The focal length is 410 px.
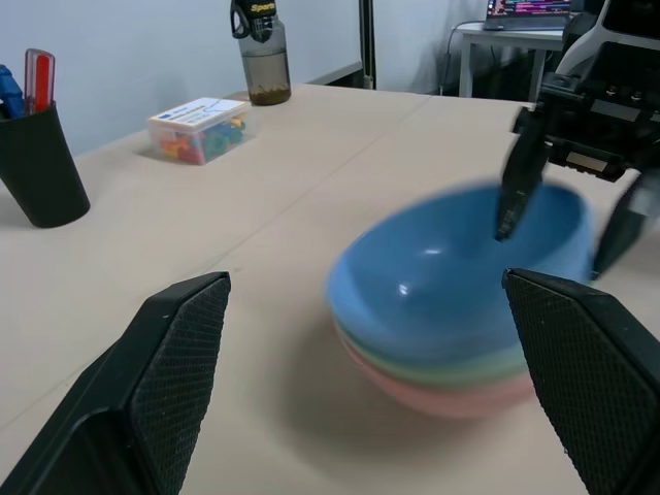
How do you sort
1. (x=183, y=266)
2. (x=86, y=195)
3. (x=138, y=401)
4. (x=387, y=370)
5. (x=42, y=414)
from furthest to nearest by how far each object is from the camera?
(x=86, y=195) > (x=183, y=266) > (x=42, y=414) > (x=387, y=370) > (x=138, y=401)

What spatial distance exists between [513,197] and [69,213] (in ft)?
1.651

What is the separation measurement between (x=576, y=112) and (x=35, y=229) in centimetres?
57.0

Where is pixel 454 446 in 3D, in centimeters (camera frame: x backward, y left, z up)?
(-22.3, -6.8, -10.8)

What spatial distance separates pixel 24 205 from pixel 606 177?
57.7cm

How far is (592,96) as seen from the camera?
202 millimetres

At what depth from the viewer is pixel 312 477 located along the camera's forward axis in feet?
0.713

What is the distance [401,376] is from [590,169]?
0.152m

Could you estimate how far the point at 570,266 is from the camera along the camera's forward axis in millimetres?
176

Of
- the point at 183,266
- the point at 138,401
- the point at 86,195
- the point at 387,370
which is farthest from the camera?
the point at 86,195

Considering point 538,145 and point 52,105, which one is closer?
point 538,145

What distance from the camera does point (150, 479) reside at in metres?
0.061

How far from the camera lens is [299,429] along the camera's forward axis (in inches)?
9.45

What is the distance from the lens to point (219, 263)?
39.2 centimetres

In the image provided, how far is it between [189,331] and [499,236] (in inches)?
7.96

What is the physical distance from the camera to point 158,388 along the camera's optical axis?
62mm

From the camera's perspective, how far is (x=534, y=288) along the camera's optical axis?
0.090m

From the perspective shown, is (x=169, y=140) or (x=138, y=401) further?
(x=169, y=140)

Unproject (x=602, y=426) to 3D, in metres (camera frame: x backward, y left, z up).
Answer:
(-0.066, -0.044, -0.029)

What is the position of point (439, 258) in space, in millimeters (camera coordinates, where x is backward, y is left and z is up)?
(-286, -77, -6)

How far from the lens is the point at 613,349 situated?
0.210ft

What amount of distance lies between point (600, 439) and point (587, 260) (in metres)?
0.143

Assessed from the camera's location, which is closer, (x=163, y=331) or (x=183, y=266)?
(x=163, y=331)
